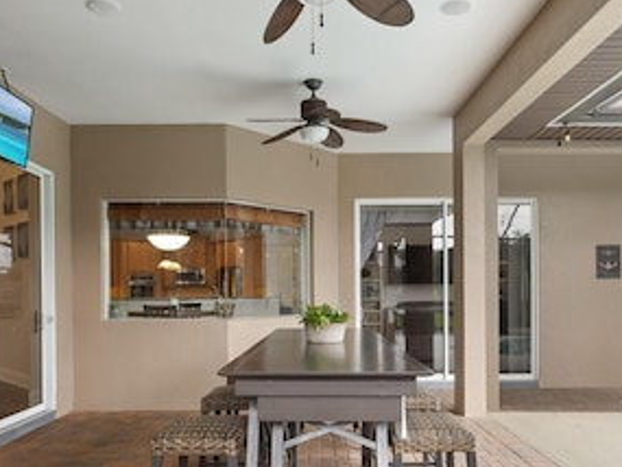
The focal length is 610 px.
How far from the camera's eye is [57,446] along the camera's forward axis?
4.44 meters

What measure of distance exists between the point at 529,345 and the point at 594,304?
2.89 ft

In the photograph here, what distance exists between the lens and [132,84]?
497 centimetres

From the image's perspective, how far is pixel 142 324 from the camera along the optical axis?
589cm

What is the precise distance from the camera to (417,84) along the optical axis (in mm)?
4959

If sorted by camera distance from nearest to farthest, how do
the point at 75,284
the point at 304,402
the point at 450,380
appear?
the point at 304,402 → the point at 75,284 → the point at 450,380

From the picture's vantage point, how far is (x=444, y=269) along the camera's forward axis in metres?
7.16

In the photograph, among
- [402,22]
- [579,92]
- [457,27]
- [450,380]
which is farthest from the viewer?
[450,380]

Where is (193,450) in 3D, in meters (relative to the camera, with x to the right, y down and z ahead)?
(-0.50, 0.93, 2.49)

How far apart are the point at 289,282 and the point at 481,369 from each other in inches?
90.3

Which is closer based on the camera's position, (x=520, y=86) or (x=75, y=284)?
(x=520, y=86)

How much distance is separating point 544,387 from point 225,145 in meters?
4.47

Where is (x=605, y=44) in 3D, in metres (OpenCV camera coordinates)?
(1.79, -1.12, 3.79)

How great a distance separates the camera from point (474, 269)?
17.7 ft

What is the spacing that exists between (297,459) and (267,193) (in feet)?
10.1

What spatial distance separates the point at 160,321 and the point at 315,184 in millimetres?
2294

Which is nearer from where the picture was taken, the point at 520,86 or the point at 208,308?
the point at 520,86

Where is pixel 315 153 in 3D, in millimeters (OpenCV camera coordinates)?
(60, -849, 6925)

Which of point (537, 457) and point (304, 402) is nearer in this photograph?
point (304, 402)

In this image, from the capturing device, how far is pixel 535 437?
4.55 metres

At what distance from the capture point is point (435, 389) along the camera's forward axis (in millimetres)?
6836

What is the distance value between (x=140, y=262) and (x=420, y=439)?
4171 mm

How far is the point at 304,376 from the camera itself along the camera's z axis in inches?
93.9
